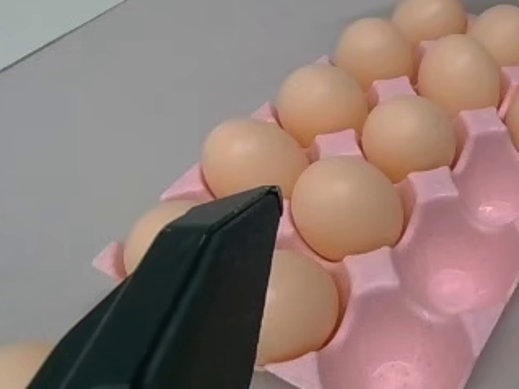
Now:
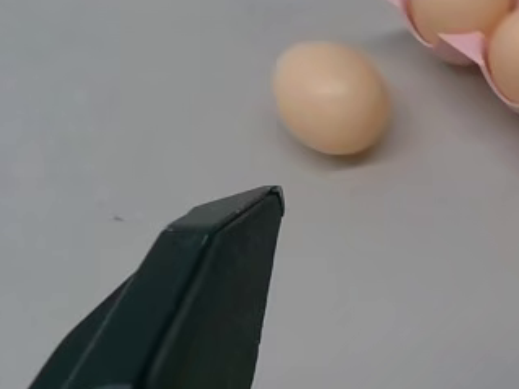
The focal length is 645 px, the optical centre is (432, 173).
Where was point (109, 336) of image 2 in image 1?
on the gripper
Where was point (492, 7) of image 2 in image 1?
hidden
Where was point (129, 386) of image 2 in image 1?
on the gripper
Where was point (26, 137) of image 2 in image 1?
out of view
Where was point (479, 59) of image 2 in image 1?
hidden
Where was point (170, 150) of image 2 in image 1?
out of view
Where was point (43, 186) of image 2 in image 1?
out of view
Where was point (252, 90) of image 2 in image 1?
out of view
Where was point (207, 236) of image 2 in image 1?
on the gripper
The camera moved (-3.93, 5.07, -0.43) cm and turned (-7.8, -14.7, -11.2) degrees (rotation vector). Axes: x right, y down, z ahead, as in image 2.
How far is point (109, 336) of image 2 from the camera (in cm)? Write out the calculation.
Match in image 1: it moves with the camera, so can't triangulate
Depth ≈ 6.3 cm
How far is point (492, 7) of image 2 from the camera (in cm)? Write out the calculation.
Match in image 1: hidden, so can't triangulate
Depth ≈ 23.3 cm
